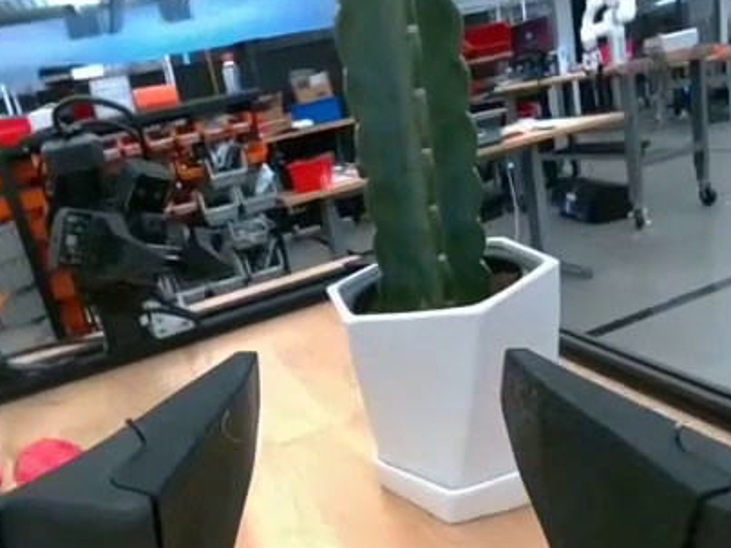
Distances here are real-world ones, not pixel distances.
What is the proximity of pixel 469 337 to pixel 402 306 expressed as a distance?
6.6 centimetres

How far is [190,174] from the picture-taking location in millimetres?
2173

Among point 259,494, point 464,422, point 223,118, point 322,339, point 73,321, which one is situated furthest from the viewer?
point 73,321

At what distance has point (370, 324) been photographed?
31.5cm

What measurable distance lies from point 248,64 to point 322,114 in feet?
2.419

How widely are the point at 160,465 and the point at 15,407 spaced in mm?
691

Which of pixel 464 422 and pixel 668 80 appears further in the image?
pixel 668 80

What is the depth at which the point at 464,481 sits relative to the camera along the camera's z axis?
1.103 ft

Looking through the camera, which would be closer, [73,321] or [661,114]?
[73,321]

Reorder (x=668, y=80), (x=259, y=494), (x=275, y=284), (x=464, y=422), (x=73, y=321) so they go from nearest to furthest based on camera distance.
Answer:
(x=464, y=422), (x=259, y=494), (x=275, y=284), (x=73, y=321), (x=668, y=80)

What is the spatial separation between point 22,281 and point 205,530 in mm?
2744

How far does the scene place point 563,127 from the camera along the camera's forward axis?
2.960 meters

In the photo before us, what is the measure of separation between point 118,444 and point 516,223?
12.088 ft

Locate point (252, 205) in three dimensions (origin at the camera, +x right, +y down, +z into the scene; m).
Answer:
(-0.435, -0.262, 2.218)

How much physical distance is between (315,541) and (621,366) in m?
0.273

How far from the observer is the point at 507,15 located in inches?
182.98

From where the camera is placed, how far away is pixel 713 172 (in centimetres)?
450.0

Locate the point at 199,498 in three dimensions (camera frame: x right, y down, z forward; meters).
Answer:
(-0.020, 0.027, 0.070)

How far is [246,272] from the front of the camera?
90.70 inches

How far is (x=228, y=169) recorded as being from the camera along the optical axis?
86.34 inches

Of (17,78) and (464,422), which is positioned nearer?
(464,422)

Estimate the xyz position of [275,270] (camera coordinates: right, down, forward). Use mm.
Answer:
(-362, -14, 2330)

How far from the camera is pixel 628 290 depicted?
9.078 ft
